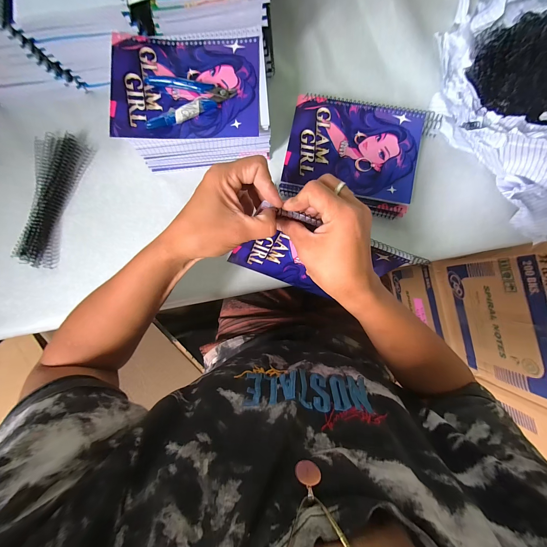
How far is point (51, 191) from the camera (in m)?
0.376
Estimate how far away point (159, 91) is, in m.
0.315
